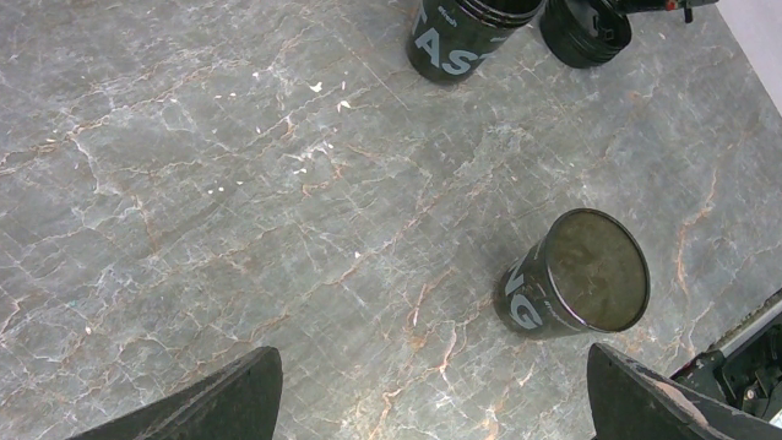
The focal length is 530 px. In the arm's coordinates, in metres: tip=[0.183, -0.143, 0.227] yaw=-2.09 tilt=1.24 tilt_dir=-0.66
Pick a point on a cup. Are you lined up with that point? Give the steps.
Cup: pixel (573, 289)
Where the gripper would land, going straight down: (300, 420)
Error right in the picture ≈ 0.152 m
Error up in the picture ≈ 0.079 m
Picture right, in the arm's axes = (cos(yaw), sin(yaw)) = (cos(-2.09), sin(-2.09)) = (-0.496, -0.868)
Picture up, in the arm's axes = (-sin(yaw), cos(yaw)) = (0.868, -0.496)
Move = error right × picture right + error up × picture up = 0.152 × (-0.496, -0.868) + 0.079 × (0.868, -0.496) = (-0.007, -0.171) m
Goal = tip + move = (0.183, -0.143) + (-0.007, -0.171) = (0.176, -0.314) m
Length of the move = √((-0.007)² + (-0.171)²) = 0.171 m
Lined up (within 0.02 m)? 0.171 ≥ 0.02, so no
